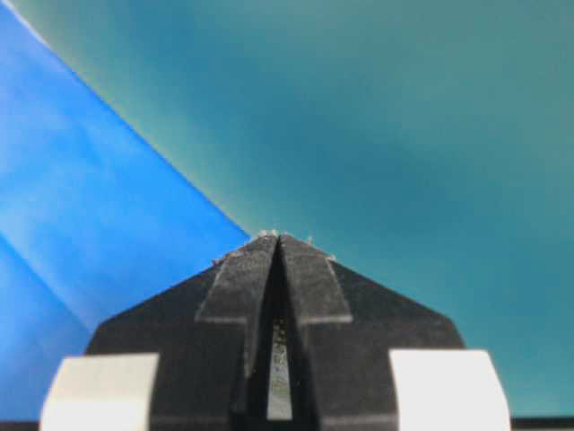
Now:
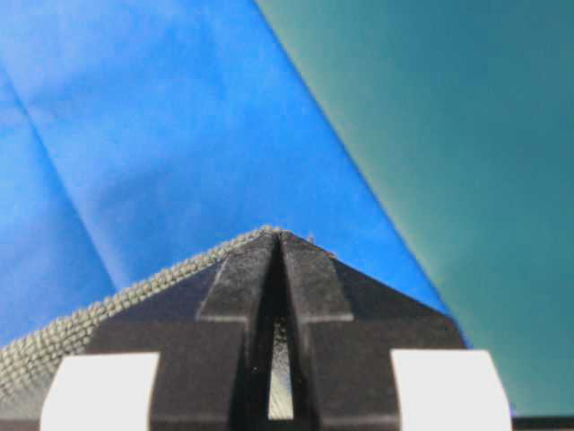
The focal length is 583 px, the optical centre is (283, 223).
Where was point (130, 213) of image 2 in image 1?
[14, 230]
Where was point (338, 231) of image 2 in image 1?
[152, 203]
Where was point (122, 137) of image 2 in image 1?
out of view
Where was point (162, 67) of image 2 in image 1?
[17, 142]
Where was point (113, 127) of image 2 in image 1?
out of view
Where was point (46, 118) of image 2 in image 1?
out of view
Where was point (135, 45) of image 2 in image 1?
out of view
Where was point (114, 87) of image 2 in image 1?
out of view
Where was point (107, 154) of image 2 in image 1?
out of view
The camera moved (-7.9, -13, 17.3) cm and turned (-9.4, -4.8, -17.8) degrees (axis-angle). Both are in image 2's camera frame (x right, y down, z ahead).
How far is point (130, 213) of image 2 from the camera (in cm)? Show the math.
Same point in image 1: (14, 230)
Lens distortion: small
With the camera's turn undone = (14, 230) rotated by (9.4, 4.8, 17.8) degrees = (90, 62)
Shift in y = 62 - 213 = -151 px
Pixels from centre = 62 - 223 = -161 px
Depth = (focal length * move down - pixels from centre * move ahead) / shift = (583 * (-13) - (-161) * 17.3) / (-151) = (-7579 - (-2785.3)) / (-151) = -4793.7 / (-151) = 31.7 cm
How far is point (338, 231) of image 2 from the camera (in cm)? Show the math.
Same point in image 1: (152, 203)
Lens distortion: small
With the camera's turn undone = (152, 203) rotated by (9.4, 4.8, 17.8) degrees = (227, 76)
Shift in y = 76 - 231 = -155 px
Pixels from centre = 76 - 223 = -147 px
Depth = (focal length * move down - pixels from centre * move ahead) / shift = (583 * (-13) - (-147) * 17.3) / (-155) = (-7579 - (-2543.1)) / (-155) = -5035.9 / (-155) = 32.5 cm
